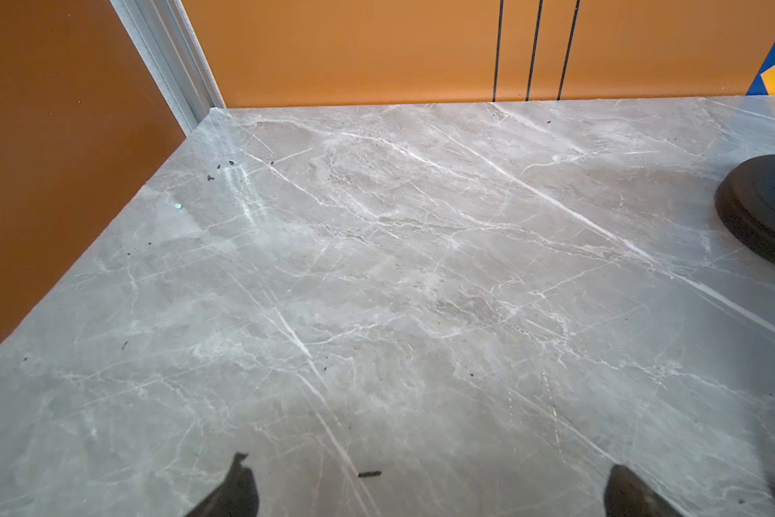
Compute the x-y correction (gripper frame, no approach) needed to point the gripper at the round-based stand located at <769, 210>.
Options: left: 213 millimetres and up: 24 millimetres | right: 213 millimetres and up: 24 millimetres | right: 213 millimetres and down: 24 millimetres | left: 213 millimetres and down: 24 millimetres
right: 213 millimetres and up: 24 millimetres

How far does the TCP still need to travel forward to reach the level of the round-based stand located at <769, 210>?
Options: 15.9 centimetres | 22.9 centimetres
15.9 centimetres

